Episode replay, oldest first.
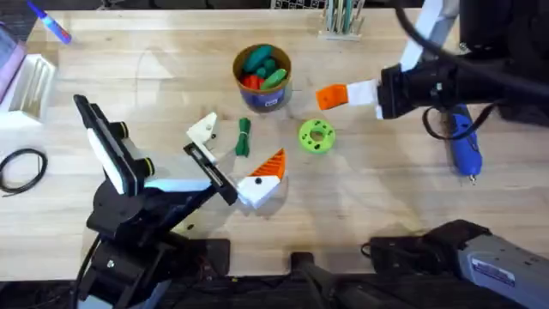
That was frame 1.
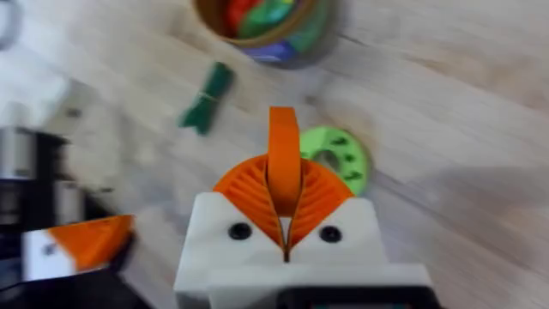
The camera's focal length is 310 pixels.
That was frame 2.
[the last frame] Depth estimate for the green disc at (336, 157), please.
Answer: Somewhere near 35.5 cm.
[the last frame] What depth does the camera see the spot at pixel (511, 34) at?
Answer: 30.9 cm, roughly.
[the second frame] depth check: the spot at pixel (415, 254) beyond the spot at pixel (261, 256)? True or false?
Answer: True
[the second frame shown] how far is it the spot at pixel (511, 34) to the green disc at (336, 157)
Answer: About 21.0 cm, straight-line.
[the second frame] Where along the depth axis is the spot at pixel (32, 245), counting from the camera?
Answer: It's 27.4 cm away.
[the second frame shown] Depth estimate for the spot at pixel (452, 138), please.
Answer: It's about 32.0 cm away.
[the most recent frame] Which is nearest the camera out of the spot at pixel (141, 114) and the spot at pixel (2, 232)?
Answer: It's the spot at pixel (2, 232).
